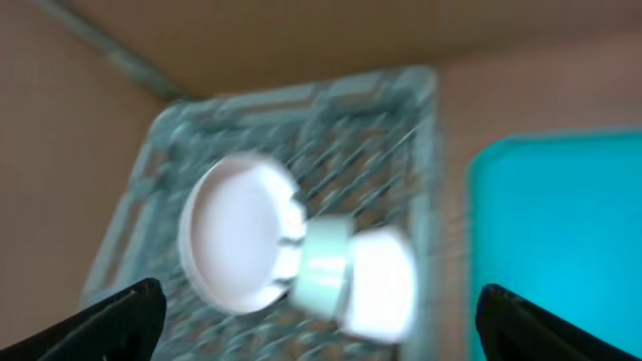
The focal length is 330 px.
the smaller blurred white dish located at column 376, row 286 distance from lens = 0.304 m.
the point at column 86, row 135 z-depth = 0.597 m.
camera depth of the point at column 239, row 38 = 0.520 m.
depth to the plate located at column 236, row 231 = 0.409 m.
